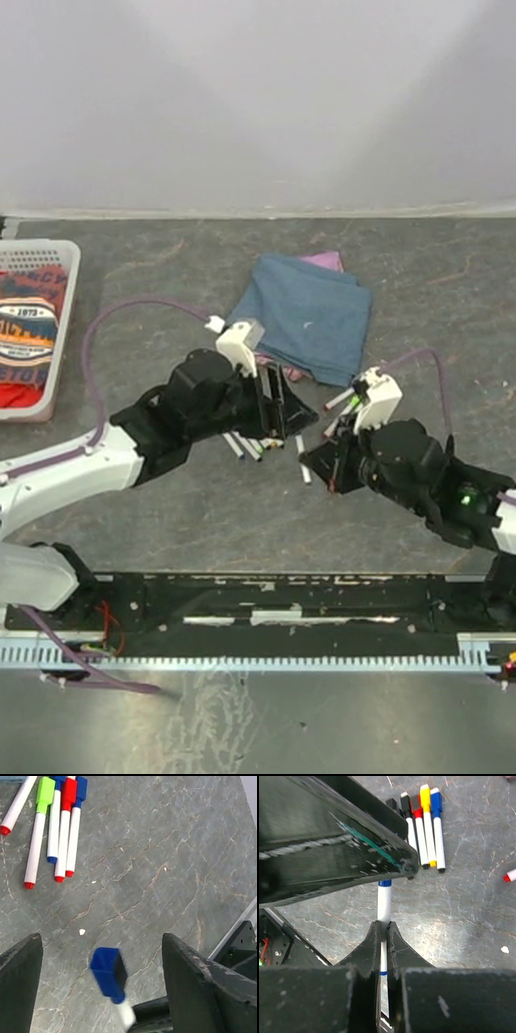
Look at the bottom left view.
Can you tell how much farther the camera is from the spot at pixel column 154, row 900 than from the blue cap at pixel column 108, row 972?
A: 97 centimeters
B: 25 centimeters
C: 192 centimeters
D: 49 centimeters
B
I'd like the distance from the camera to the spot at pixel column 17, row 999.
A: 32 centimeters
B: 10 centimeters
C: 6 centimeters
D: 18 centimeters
B
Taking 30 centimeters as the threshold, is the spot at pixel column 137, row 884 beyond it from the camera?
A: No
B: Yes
B
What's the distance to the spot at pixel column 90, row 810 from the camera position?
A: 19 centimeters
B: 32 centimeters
B
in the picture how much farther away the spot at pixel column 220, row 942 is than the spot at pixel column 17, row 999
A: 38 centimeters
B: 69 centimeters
A
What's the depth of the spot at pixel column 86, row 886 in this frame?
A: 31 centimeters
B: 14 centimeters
A
